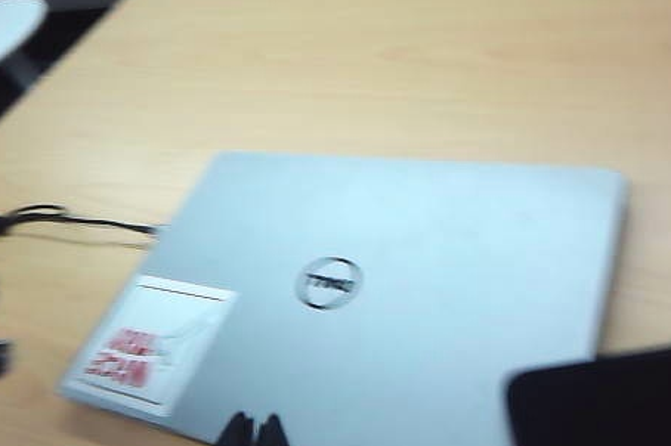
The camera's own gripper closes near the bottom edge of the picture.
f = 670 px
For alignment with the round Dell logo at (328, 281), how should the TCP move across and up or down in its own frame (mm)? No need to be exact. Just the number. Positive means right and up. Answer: +8, -200
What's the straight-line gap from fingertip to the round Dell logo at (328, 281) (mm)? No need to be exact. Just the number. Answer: 340
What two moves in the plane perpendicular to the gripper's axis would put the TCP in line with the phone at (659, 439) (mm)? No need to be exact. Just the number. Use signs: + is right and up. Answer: +157, -173
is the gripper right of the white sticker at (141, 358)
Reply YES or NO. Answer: YES
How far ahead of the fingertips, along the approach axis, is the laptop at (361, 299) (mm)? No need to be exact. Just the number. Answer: 255
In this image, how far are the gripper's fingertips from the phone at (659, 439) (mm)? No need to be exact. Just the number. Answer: 271
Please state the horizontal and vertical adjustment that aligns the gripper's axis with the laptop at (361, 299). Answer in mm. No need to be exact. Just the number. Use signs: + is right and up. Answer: +28, -197
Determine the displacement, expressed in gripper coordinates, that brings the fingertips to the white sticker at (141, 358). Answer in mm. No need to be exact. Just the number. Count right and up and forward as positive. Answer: -115, -247, +252
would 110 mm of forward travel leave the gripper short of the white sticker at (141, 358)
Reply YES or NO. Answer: YES
